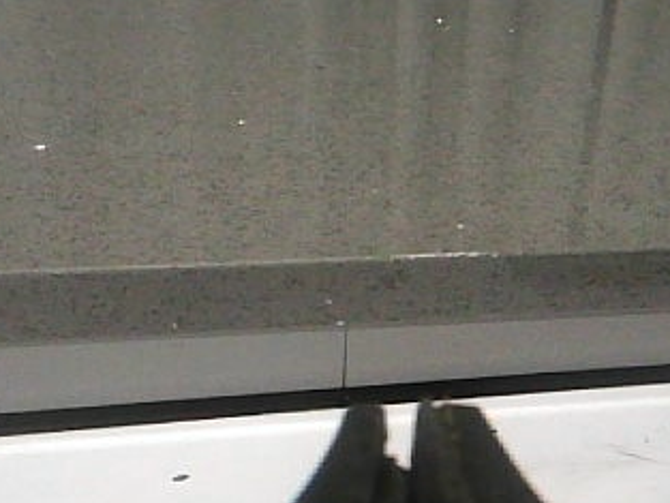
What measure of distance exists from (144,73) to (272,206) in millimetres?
239

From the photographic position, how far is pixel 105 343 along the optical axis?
0.548 meters

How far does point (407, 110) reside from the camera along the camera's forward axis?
0.735 meters

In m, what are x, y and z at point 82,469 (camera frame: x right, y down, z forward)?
(-0.125, 0.109, 0.540)

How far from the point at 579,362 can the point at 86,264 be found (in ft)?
0.916

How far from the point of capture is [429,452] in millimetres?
109

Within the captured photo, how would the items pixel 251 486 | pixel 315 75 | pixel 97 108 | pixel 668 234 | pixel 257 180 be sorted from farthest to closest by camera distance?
pixel 315 75 > pixel 97 108 > pixel 257 180 > pixel 668 234 > pixel 251 486

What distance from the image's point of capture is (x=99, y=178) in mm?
618

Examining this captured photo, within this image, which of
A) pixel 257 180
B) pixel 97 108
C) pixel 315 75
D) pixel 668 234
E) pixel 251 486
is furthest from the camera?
pixel 315 75

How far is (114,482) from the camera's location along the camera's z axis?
0.532 metres

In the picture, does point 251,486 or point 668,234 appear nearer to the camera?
point 251,486

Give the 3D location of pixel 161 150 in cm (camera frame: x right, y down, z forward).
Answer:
(-10.6, -6.2, 65.8)

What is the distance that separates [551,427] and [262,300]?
17.5cm

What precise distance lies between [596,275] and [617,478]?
108 millimetres

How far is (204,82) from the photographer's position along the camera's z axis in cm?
77.1

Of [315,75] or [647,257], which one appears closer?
[647,257]

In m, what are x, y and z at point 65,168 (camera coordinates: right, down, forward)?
(-0.157, -0.049, 0.631)

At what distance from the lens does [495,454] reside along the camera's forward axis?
0.349 ft

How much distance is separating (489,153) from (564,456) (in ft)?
0.688

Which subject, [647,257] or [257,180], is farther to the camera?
[257,180]

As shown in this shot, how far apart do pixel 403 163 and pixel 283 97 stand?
0.449ft

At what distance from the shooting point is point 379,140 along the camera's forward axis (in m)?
0.682

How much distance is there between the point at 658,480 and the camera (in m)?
0.535
